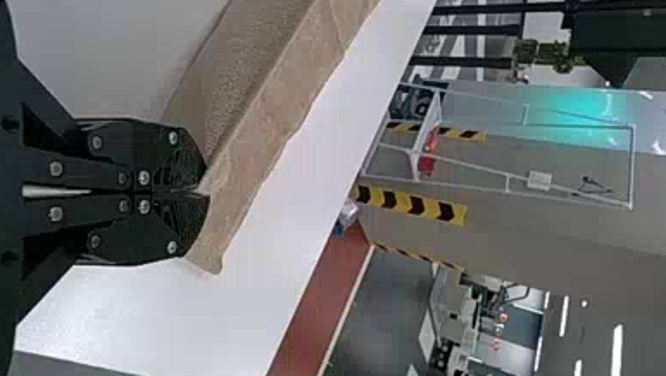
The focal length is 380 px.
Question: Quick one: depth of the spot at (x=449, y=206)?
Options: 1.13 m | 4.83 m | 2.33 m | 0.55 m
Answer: 2.33 m

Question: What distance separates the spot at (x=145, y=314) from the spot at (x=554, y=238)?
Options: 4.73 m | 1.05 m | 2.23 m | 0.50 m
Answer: 2.23 m

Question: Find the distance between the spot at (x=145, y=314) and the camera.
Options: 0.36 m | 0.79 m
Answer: 0.36 m

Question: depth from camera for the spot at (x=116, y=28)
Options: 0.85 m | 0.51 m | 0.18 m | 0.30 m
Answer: 0.30 m

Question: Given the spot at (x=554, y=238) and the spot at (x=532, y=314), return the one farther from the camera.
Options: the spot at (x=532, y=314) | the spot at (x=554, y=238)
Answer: the spot at (x=532, y=314)

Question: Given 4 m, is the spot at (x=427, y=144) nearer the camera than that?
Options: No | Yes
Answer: Yes

